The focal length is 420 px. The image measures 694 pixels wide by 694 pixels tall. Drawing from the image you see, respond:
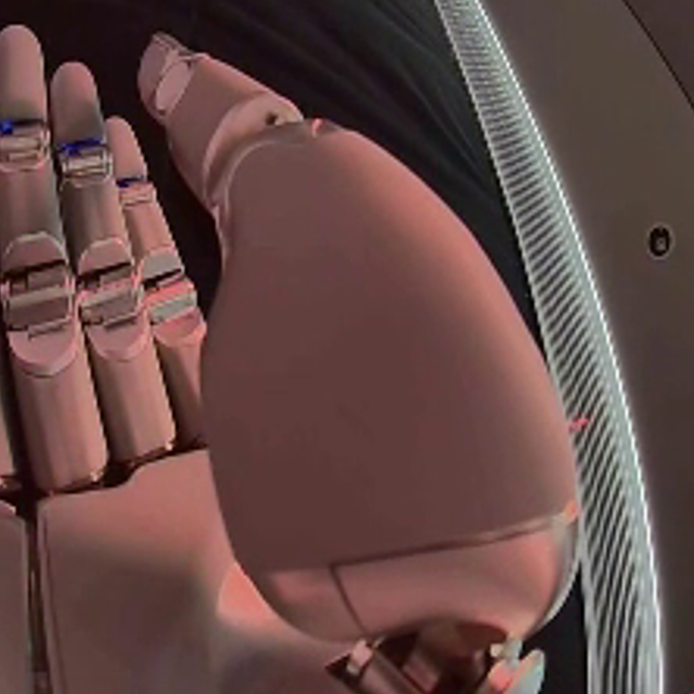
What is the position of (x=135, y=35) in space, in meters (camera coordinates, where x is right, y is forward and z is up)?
(-0.358, 0.571, 0.422)

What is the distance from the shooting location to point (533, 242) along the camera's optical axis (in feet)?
4.667

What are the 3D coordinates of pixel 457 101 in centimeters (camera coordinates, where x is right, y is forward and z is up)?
(47.1, 154.1, 74.7)

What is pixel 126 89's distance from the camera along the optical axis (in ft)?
1.764

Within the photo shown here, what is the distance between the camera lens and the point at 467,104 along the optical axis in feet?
5.273

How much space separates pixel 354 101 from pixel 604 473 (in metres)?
1.108

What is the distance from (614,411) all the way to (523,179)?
723 millimetres

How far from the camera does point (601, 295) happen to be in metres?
1.279

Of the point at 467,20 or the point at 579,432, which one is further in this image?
the point at 467,20

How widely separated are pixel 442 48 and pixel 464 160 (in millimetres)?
624

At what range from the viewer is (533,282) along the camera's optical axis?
4.584ft

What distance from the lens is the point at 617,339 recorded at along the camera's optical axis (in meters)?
1.230

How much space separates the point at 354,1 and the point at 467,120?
0.590 m

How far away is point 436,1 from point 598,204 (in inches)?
49.93

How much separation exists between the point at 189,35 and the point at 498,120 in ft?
4.340

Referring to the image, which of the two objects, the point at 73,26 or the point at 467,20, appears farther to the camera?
the point at 467,20

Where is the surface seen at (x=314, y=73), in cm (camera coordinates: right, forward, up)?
(-6.4, 90.9, 51.7)

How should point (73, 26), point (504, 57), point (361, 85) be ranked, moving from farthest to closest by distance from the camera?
1. point (504, 57)
2. point (361, 85)
3. point (73, 26)

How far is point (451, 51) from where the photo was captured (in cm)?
174.7

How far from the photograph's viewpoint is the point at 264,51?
803 millimetres

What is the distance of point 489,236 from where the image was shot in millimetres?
1299

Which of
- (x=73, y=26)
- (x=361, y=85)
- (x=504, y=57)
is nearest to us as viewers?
(x=73, y=26)
